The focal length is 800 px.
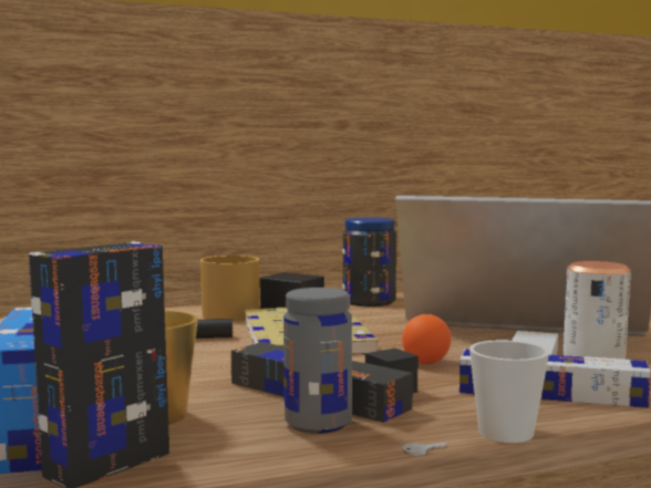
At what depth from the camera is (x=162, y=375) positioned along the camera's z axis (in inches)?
25.13

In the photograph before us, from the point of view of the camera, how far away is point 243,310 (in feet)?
3.743

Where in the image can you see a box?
(100, 360)

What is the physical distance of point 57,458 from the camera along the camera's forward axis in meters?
0.590

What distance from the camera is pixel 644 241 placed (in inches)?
37.50

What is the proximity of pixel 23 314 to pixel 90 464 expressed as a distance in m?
0.192

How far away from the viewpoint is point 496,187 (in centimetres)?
156.7

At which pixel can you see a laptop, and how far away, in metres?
[522,257], 1.007 metres

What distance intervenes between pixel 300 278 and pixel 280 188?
28.2 cm

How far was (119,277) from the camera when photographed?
1.972ft

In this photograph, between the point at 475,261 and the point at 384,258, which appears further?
the point at 384,258

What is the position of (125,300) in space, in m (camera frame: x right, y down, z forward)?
(-0.150, 0.043, 0.607)

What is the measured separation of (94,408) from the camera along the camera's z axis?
1.948 ft

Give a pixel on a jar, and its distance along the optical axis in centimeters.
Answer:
(370, 261), 121.9 centimeters

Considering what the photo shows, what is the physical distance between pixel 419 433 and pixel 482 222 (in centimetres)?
37.4

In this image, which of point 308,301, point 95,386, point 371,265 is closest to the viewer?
point 95,386

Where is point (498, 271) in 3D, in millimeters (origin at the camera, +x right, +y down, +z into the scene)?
(226, 36, 1028)

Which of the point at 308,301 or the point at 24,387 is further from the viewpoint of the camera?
the point at 308,301

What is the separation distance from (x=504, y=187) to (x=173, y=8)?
2.309 ft

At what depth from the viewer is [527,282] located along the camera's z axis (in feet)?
3.373

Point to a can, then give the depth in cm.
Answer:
(597, 310), 82.4 cm
